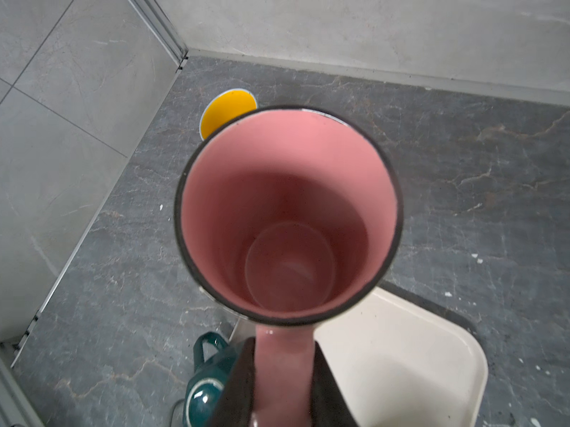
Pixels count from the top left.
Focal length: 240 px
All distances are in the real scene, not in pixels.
**Distance between pixel (568, 221) and pixel (447, 265) please**
About 13.2 centimetres

**camera to pixel (495, 342) distance pls**
About 25.8 centimetres

**Of pixel (447, 265) and pixel (195, 241), which one is farther from the camera?**
Pixel (447, 265)

